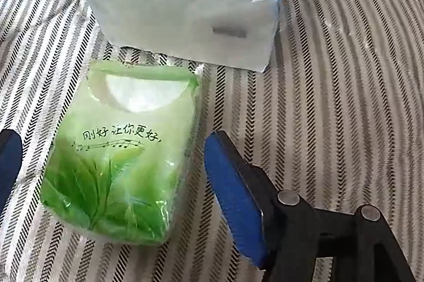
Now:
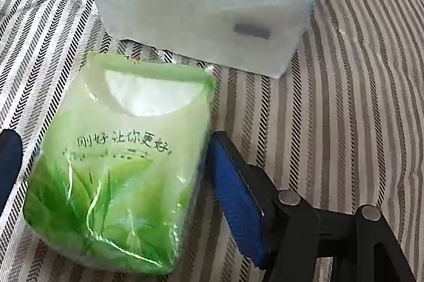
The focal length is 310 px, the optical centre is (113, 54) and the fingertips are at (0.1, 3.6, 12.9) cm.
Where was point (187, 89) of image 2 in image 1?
[174, 86]
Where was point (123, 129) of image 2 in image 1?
[120, 123]
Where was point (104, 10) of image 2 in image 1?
[103, 23]
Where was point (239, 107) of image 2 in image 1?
[228, 100]
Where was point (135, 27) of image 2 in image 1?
[131, 36]
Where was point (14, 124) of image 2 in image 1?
[32, 126]
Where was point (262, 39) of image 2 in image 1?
[240, 38]
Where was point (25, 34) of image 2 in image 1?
[39, 47]
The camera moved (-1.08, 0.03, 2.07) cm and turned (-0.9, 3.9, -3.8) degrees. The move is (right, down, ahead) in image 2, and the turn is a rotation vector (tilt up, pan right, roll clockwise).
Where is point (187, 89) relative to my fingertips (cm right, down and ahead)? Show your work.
In image 1: (174, 86)
Lens distortion: small
Without the rotation = (174, 86) rotated by (0.9, -3.9, 3.8) degrees = (150, 84)
Parallax in x = 150 - 187 = -37 px
Pixels from centre = 150 - 113 = 37 px
Depth = (focal length * move right - pixels from centre * move ahead) / parallax = (310 * (-1.08) - 37 * 2.07) / (-37) = (-334.8 - 76.59) / (-37) = -411.39 / (-37) = 11.1 cm
Right of the camera = (x - centre x) * depth / focal length = (187 - 113) * 11.1 / 310 = 2.6 cm
Down from the camera = (y - centre y) * depth / focal length = (89 - 54) * 11.1 / 310 = 1.3 cm
From the fingertips = (right, down, depth) - fingertips = (2.6, 1.3, 11.1) - (0.1, 3.6, 12.9) = (2.5, -2.3, -1.8) cm
Between the fingers? no
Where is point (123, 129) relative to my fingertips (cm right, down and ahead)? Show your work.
In image 1: (120, 123)
Lens distortion: small
Without the rotation = (120, 123) rotated by (0.9, -3.9, 3.8) degrees = (94, 118)
Parallax in x = 94 - 123 = -29 px
Pixels from centre = 94 - 113 = -19 px
Depth = (focal length * move right - pixels from centre * move ahead) / parallax = (310 * (-1.08) - (-19) * 2.07) / (-29) = (-334.8 - (-39.33)) / (-29) = -295.47 / (-29) = 10.2 cm
Right of the camera = (x - centre x) * depth / focal length = (123 - 113) * 10.2 / 310 = 0.3 cm
Down from the camera = (y - centre y) * depth / focal length = (129 - 54) * 10.2 / 310 = 2.5 cm
From the fingertips = (right, down, depth) - fingertips = (0.3, 2.5, 10.2) - (0.1, 3.6, 12.9) = (0.2, -1.1, -2.7) cm
Between the fingers? maybe
